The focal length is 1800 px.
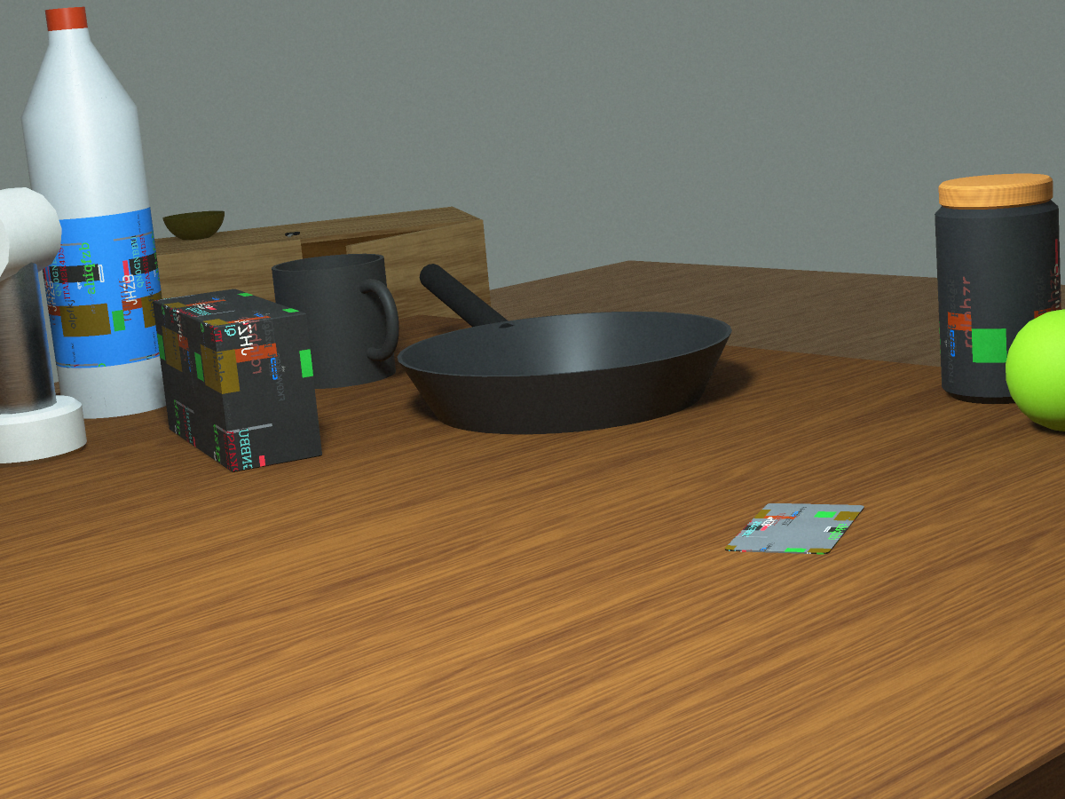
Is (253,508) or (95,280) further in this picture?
(95,280)

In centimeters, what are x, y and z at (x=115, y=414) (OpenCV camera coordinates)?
(-32.3, 1.1, 139.3)

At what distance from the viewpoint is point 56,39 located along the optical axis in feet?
4.47

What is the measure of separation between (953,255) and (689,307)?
521.9 cm

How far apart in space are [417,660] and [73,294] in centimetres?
68.4

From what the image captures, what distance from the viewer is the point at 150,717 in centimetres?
75.3

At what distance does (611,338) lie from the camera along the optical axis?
1389 mm

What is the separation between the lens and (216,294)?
130.7 cm

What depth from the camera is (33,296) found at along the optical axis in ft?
4.11

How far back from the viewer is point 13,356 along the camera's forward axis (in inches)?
49.13

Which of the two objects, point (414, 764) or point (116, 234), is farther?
point (116, 234)

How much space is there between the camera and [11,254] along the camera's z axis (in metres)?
1.22

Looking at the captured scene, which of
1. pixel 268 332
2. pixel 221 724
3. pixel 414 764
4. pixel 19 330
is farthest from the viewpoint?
pixel 19 330

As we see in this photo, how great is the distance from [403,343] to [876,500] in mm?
707

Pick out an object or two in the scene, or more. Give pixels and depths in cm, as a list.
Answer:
- box [238,378]: 116.7 cm
- mug [343,315]: 142.0 cm

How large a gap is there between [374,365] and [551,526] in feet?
1.59

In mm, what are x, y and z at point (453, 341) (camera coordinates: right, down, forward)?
(-60, -44, 1366)

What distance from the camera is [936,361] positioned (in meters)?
5.08
